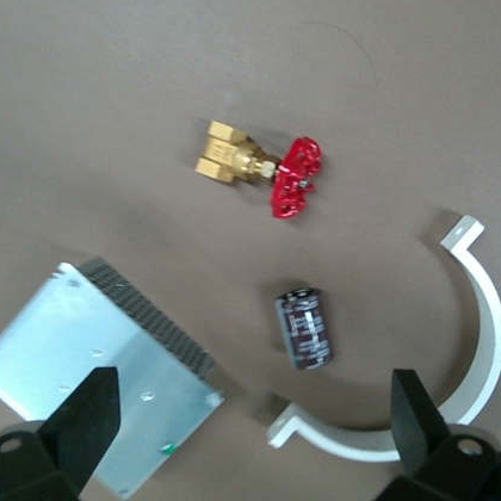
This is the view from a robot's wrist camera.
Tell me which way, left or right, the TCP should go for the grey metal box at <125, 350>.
Easy: left.
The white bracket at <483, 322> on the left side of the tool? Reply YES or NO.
NO.
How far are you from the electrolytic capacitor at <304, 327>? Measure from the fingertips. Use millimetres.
Looks like 135 millimetres.
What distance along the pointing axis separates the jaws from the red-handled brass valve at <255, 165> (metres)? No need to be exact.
Around 0.13 metres to go.
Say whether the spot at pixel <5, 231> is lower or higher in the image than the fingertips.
In the image, the spot at pixel <5, 231> appears higher than the fingertips.
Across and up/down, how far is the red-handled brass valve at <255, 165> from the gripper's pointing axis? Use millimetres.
Shift 7 millimetres to the left and 85 millimetres up.
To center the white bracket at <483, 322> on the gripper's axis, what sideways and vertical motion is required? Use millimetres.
The alignment correction needed for the white bracket at <483, 322> in the gripper frame is 145 millimetres to the right and 20 millimetres down.
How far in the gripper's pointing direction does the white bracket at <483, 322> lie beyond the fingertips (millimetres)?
146 millimetres in the pointing direction.
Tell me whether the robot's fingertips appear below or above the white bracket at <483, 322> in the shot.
In the shot, the robot's fingertips are below the white bracket at <483, 322>.
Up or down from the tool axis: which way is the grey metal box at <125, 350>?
In the gripper frame, pointing straight at the grey metal box at <125, 350> requires the gripper to move down.
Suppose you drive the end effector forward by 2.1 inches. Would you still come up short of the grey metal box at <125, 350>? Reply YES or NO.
YES.
